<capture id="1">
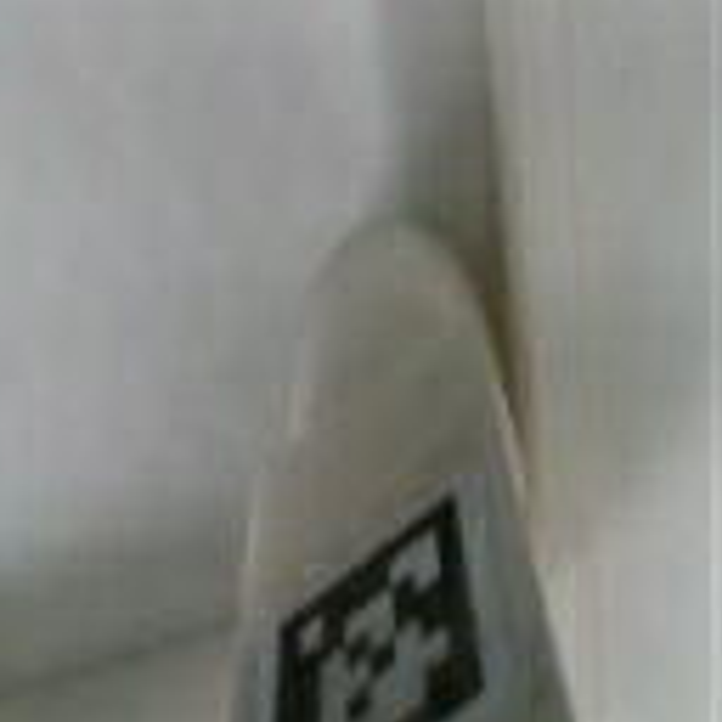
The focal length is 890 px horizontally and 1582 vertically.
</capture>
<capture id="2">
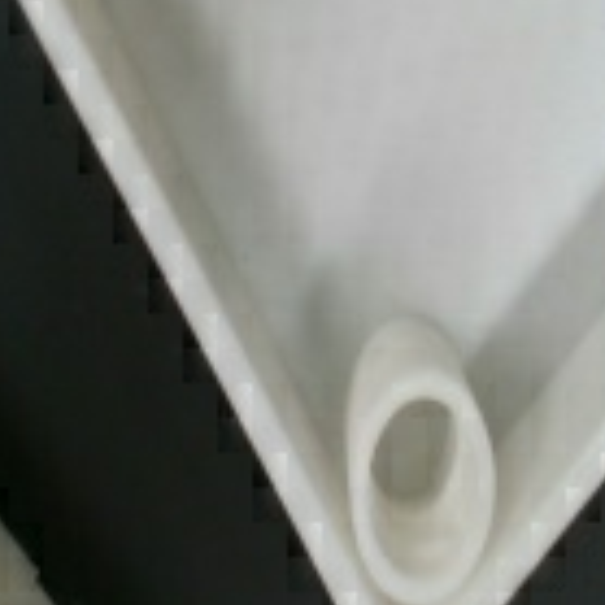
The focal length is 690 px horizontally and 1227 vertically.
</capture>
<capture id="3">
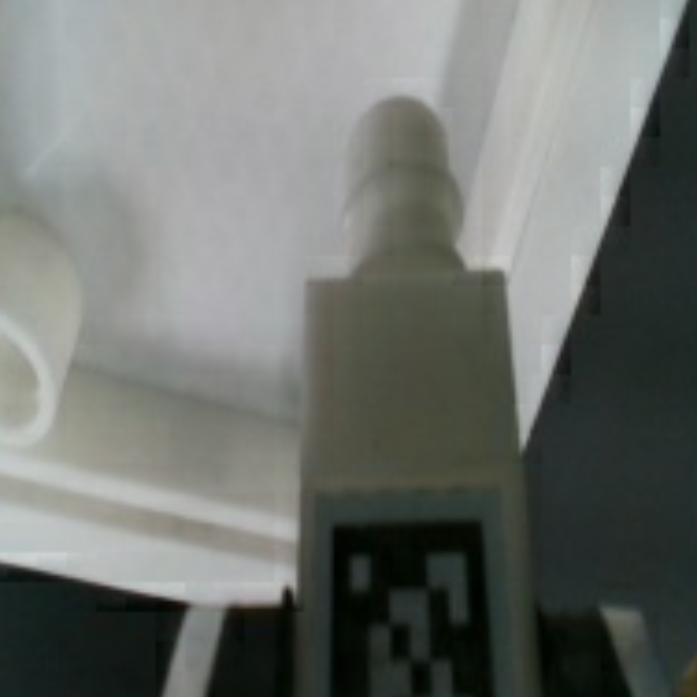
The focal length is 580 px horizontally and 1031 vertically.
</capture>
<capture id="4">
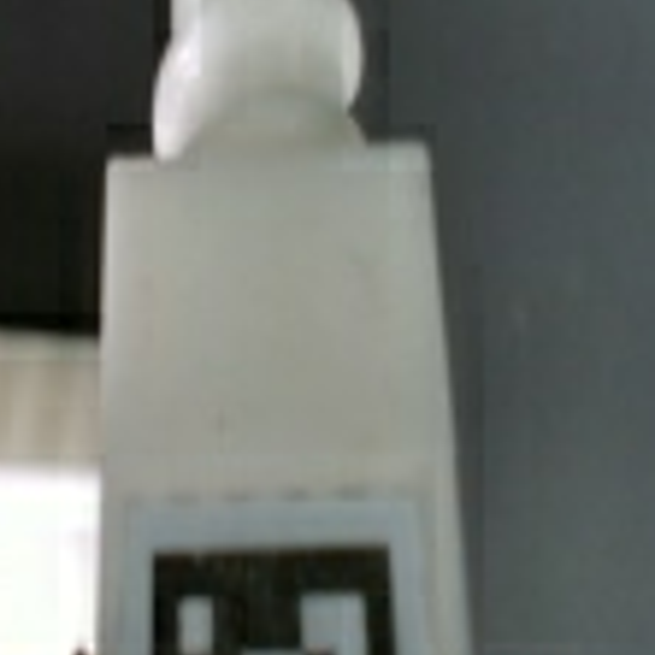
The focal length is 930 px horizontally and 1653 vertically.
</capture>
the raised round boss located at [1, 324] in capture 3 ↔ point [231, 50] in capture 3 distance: 3.1 in.
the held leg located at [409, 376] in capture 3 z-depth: 3.1 in.
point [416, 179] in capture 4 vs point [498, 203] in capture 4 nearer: Point [416, 179] in capture 4.
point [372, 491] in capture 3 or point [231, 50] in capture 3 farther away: Point [231, 50] in capture 3.
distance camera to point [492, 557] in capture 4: 8.4 in.
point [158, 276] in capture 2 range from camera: 6.8 in.
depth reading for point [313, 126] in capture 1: 5.3 in.
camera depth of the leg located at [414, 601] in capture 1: 3.3 in.
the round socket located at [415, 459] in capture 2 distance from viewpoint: 7.2 in.
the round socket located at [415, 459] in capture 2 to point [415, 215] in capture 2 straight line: 1.5 in.
